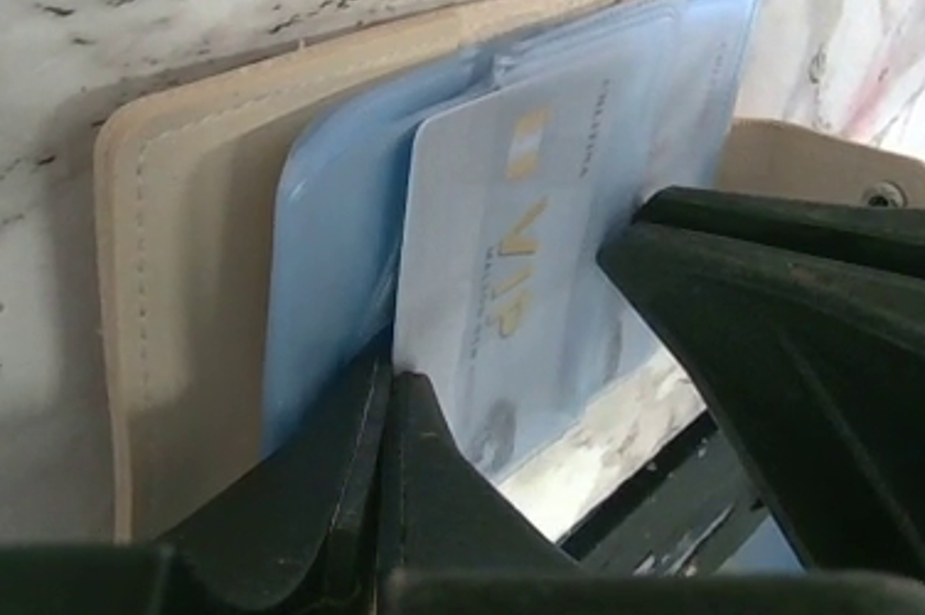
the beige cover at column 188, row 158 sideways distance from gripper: Left 1.9 centimetres.
